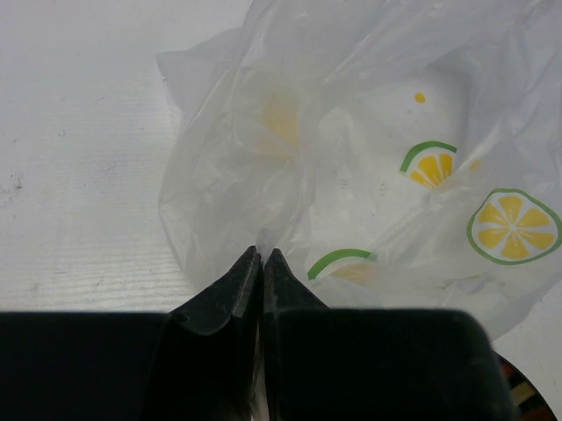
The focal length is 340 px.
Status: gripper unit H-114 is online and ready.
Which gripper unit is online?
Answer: H-114
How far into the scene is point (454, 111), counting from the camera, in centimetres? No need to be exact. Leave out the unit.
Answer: 34
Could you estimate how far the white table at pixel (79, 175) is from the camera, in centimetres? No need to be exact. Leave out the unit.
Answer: 25
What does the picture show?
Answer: A dark gripper reaches toward a crumpled, translucent plastic bag printed with citrus slices on a white surface.
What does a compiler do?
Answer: Translates source code into machine code
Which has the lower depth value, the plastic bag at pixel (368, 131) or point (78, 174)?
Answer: point (78, 174)
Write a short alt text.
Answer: Gripper over a citrus-print plastic bag
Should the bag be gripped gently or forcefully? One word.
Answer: Gently
